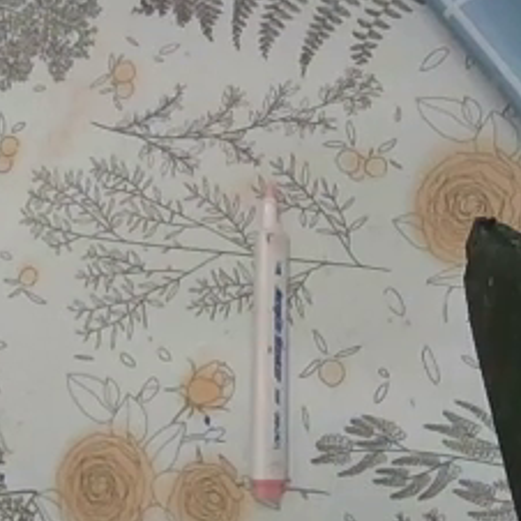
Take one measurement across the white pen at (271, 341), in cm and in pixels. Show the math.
Physical size ≈ 11.1 cm
Opposite edges: (269, 503), (273, 187)
Size in the image = √((273 − 269)² + (503 − 187)²) = 316 px
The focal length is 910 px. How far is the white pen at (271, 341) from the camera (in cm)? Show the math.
Depth = focal length × physical size / size in the image = 910 × 11.1 / 316 = 32.0 cm
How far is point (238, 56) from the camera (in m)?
0.366
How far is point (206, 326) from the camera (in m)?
0.341
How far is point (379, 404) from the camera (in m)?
0.312
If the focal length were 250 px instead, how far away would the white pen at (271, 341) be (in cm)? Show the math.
Depth = focal length × physical size / size in the image = 250 × 11.1 / 316 = 8.8 cm
